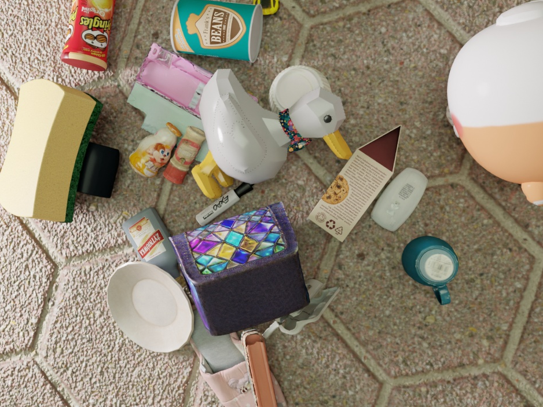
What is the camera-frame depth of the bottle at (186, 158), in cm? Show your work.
Opposite edges: (198, 128), (170, 181)
Real size parallel to the image plane ≈ 11.1 cm
Size in pixels = √((198 − 170)² + (181 − 128)²) = 60 px
Focal length ≈ 530 px
Depth = focal length × real size ÷ size in pixels = 530 × 11.1 ÷ 60 = 98.0 cm
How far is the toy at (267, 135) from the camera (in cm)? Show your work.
Opposite edges: (200, 117), (345, 117)
Real size parallel to the image plane ≈ 24.2 cm
Size in pixels = 345 − 200 = 145 px
Depth = focal length × real size ÷ size in pixels = 530 × 24.2 ÷ 145 = 88.5 cm
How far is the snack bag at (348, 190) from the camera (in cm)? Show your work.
Opposite edges: (401, 125), (324, 229)
Real size parallel to the image plane ≈ 21.8 cm
Size in pixels = √((401 − 324)² + (229 − 125)²) = 129 px
Depth = focal length × real size ÷ size in pixels = 530 × 21.8 ÷ 129 = 89.6 cm
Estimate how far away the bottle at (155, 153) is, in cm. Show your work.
Opposite edges: (175, 126), (136, 172)
Real size parallel to the image plane ≈ 11.3 cm
Size in pixels = √((175 − 136)² + (172 − 126)²) = 60 px
Depth = focal length × real size ÷ size in pixels = 530 × 11.3 ÷ 60 = 99.8 cm
